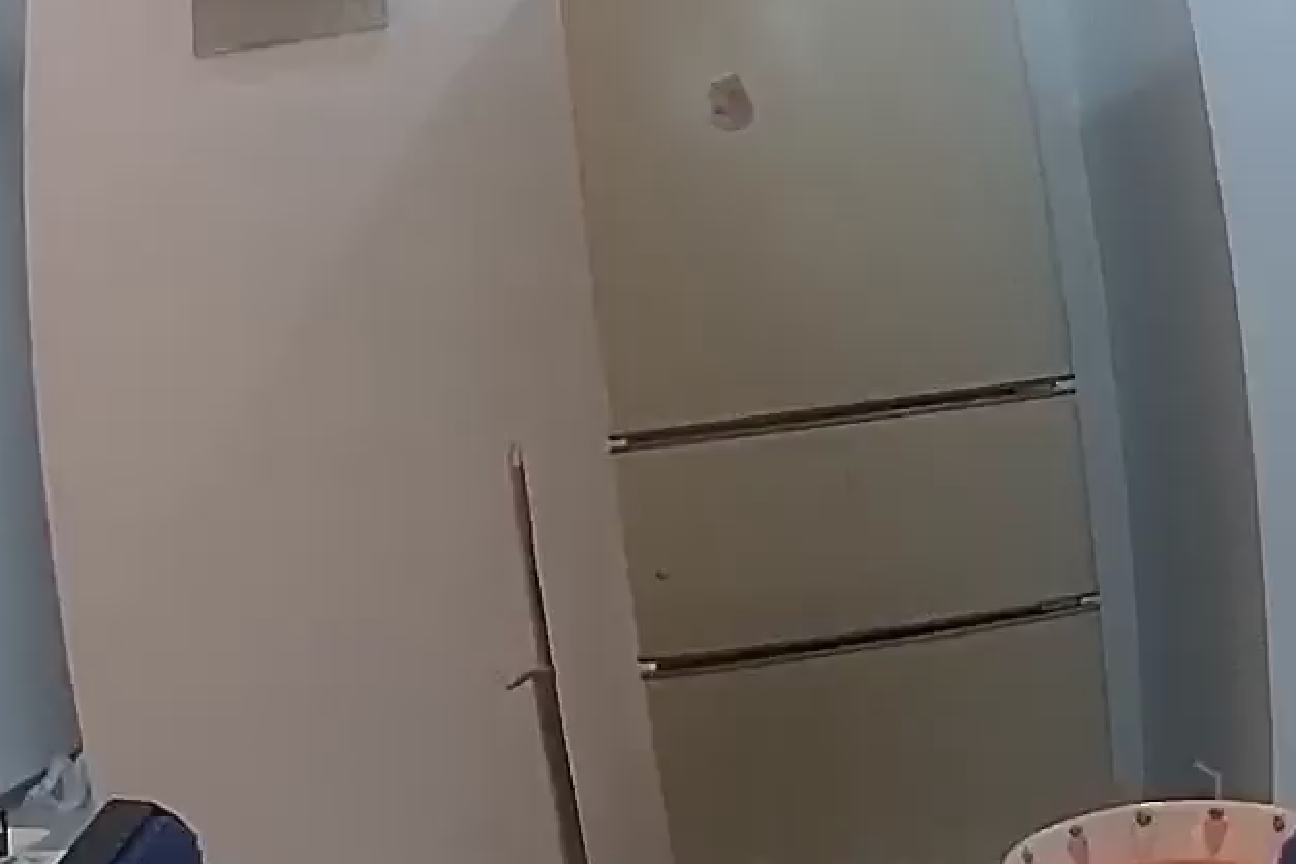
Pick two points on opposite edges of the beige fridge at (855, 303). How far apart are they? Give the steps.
Real size ≈ 50.5 cm
Edges: (602, 333), (1056, 281)
Size in the image = √((1056 − 602)² + (333 − 281)²) = 457 px
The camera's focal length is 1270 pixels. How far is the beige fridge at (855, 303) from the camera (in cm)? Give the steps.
Distance from the camera = focal length × real size / size in the image = 1270 × 50.5 / 457 = 140.3 cm
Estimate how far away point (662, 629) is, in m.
1.359
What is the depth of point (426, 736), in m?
1.800
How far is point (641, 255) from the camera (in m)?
1.356
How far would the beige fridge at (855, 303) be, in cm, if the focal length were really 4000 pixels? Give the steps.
Distance from the camera = focal length × real size / size in the image = 4000 × 50.5 / 457 = 442.0 cm
